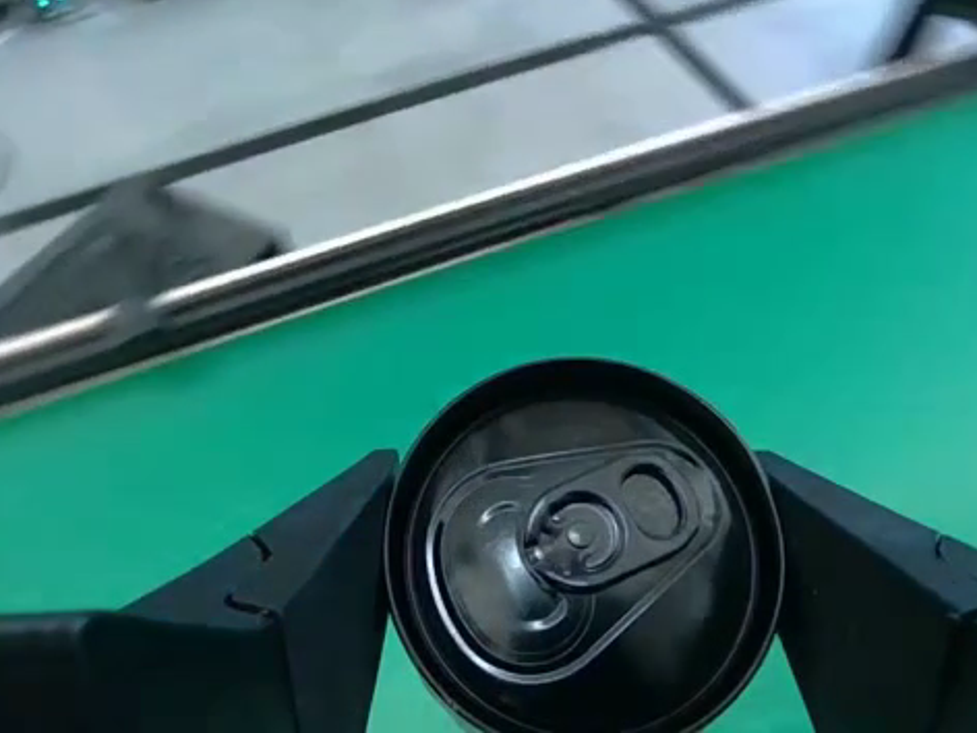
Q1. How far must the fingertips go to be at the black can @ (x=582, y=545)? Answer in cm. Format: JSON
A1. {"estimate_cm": 1.9}

